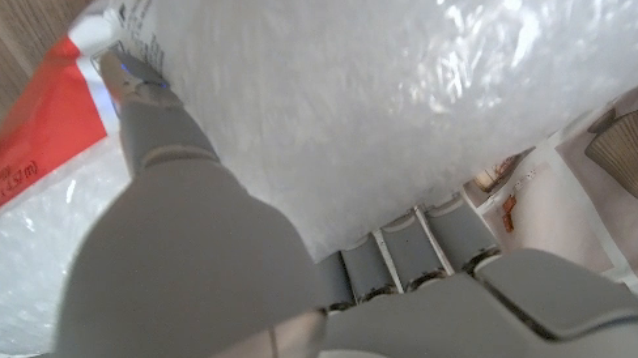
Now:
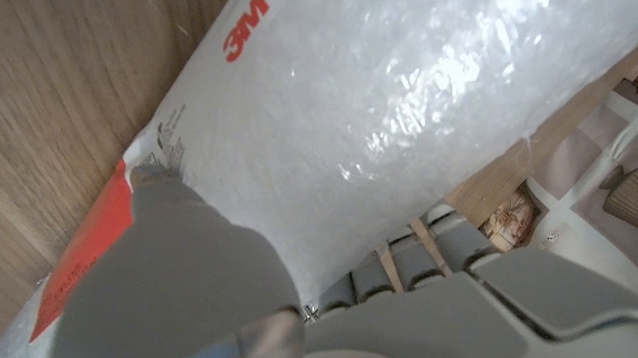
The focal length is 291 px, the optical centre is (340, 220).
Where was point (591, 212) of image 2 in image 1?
[573, 154]
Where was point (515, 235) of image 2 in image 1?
[498, 171]
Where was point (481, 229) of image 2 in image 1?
hidden
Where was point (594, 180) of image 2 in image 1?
[585, 122]
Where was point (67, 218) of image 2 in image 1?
[40, 19]
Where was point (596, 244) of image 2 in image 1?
[568, 187]
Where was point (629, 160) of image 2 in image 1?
[624, 104]
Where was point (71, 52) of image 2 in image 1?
out of view
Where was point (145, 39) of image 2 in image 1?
out of view
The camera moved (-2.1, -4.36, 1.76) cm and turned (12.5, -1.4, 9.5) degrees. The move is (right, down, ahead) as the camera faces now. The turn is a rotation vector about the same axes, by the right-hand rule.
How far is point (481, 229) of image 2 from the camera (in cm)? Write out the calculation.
In image 1: hidden, so can't triangulate
Depth by eye: about 62.1 cm
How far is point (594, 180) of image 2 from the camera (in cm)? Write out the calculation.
In image 1: (585, 122)
Lens distortion: small, but non-square pixels can throw off triangulation
Depth by eye: about 43.1 cm
